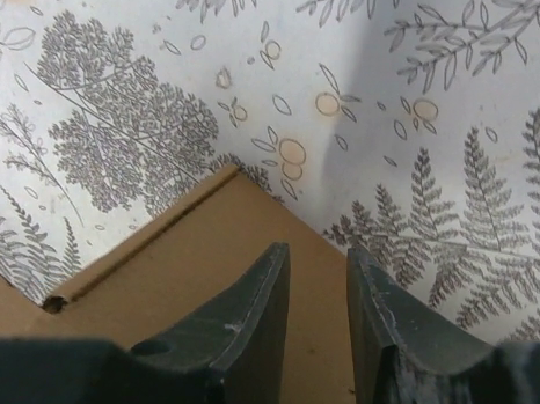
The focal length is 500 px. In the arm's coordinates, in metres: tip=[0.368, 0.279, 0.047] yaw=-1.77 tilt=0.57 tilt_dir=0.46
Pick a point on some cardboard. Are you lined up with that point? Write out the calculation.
Cardboard: at (187, 255)
Spot straight below the gripper: (360, 194)
Offset right in the image ≈ -0.041 m
Offset up in the image ≈ -0.006 m
Image right, in the arm's axes = (cos(yaw), sin(yaw)) = (cos(-1.77), sin(-1.77)) = (-0.198, -0.980)
Image up, in the arm's axes = (-sin(yaw), cos(yaw)) = (0.980, -0.198)
Move = offset right × image right + offset up × image up = -0.041 × (-0.198, -0.980) + (-0.006) × (0.980, -0.198) = (0.002, 0.041) m
Goal = tip + move = (0.368, 0.279) + (0.002, 0.041) = (0.370, 0.320) m
Distance to move = √(0.002² + 0.041²) = 0.041 m
Lined up (within 0.02 m)? 0.041 ≥ 0.02, so no
